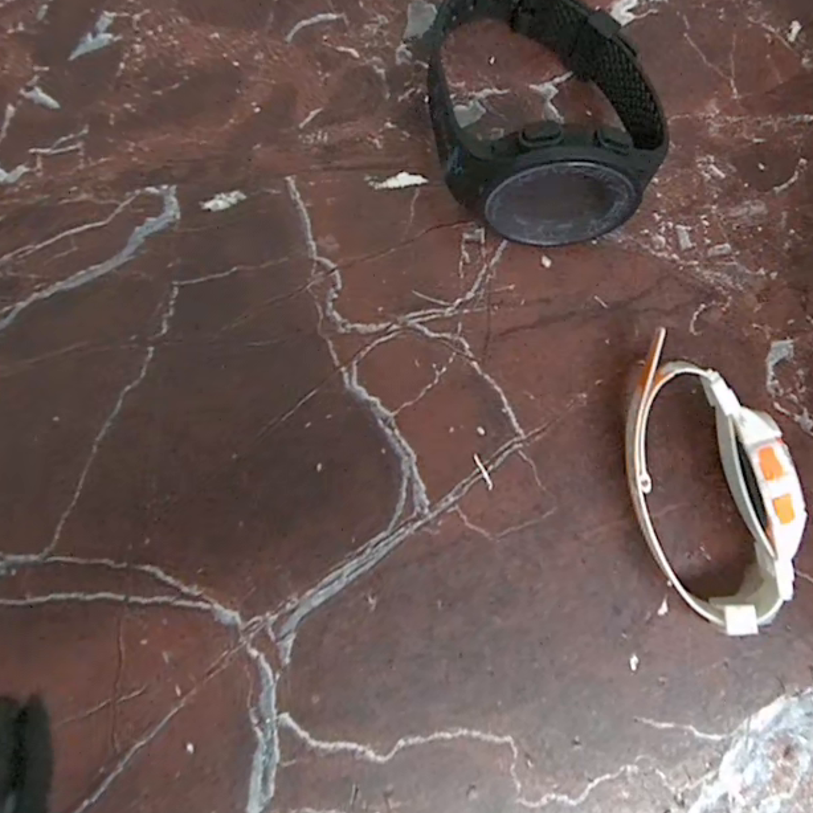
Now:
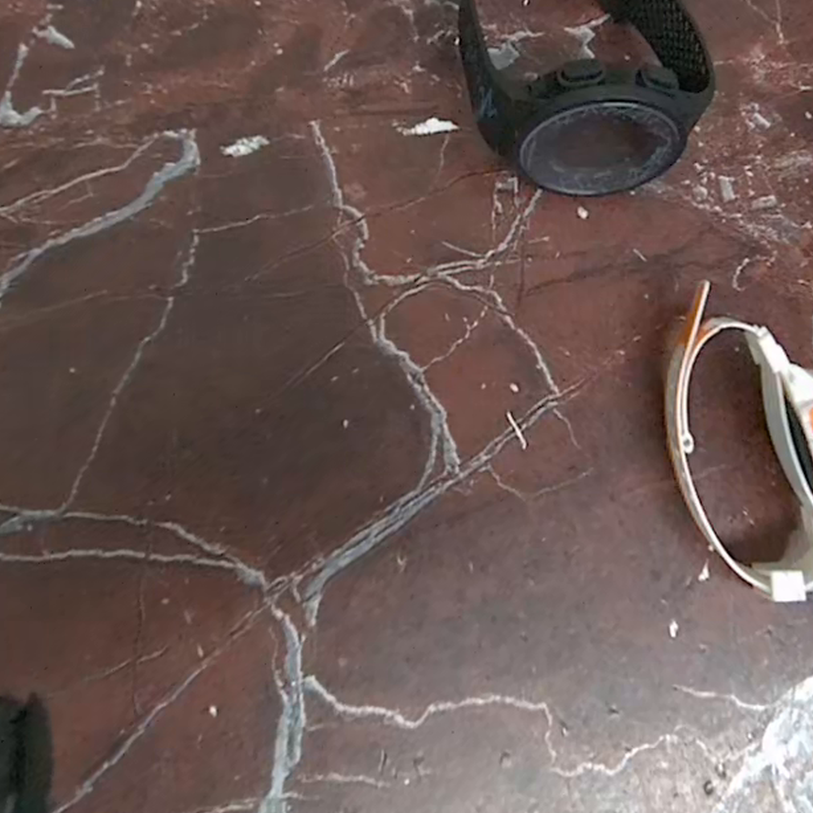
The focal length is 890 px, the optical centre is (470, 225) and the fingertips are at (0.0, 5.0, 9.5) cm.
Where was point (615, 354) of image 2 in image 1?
[577, 397]
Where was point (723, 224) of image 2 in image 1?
[680, 271]
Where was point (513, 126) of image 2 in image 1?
[478, 182]
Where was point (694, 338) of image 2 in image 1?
[651, 382]
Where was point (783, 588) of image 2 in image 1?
[737, 622]
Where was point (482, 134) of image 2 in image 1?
[450, 188]
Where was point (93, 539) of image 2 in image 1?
[74, 583]
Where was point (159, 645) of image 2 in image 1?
[138, 685]
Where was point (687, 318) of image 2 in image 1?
[645, 363]
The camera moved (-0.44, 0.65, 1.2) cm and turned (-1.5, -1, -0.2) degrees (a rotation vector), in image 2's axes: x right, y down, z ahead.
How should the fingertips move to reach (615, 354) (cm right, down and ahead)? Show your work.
Match in image 1: (577, 397)
Lens distortion: small
Without the rotation = (577, 397) rotated by (1.5, 1, 0.2) degrees = (592, 374)
Parallax in x = 592 − 615 = -23 px
Pixels from centre = 592 − 470 = 122 px
Depth = (focal length × move right − pixels from centre × move ahead) / parallax = (890 × (-0.44) − 122 × 1.2) / (-23) = (-391.6 − 146.4) / (-23) = -538 / (-23) = 23.4 cm
Right of the camera ≈ 3.8 cm
Down from the camera ≈ 3.2 cm
From the fingertips = (right, down, depth) − fingertips = (3.8, 3.2, 23.4) − (0.0, 5.0, 9.5) = (3.8, -1.8, 13.9) cm
Would closing now pinch that exact spot? no
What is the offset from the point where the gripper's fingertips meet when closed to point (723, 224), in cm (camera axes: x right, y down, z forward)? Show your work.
Match in image 1: (680, 271)
Lens distortion: small
Without the rotation = (680, 271) rotated by (1.5, 1, 0.2) degrees = (696, 249)
Parallax in x = 696 − 723 = -27 px
Pixels from centre = 696 − 470 = 226 px
Depth = (focal length × move right − pixels from centre × move ahead) / parallax = (890 × (-0.44) − 226 × 1.2) / (-27) = (-391.6 − 271.2) / (-27) = -662.8 / (-27) = 24.5 cm
Right of the camera = (x − centre x) × depth / focal length = (723 − 470) × 24.5 / 890 = 7.0 cm
Down from the camera = (y − centre y) × depth / focal length = (224 − 225) × 24.5 / 890 = 0.0 cm
From the fingertips = (right, down, depth) − fingertips = (7.0, 0.0, 24.5) − (0.0, 5.0, 9.5) = (7.0, -5.0, 15.0) cm
Would closing now pinch that exact spot? no
